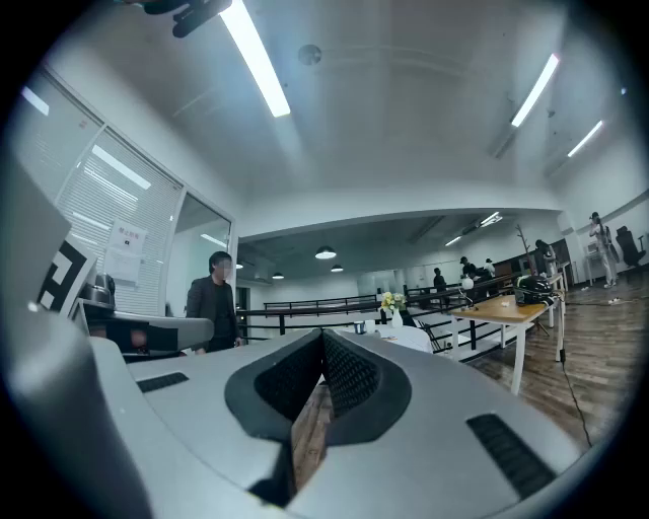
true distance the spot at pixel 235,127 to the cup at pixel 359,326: 3.15 metres
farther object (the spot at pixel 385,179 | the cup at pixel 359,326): The spot at pixel 385,179
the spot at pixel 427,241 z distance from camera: 5.40 metres
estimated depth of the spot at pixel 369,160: 2.33 metres
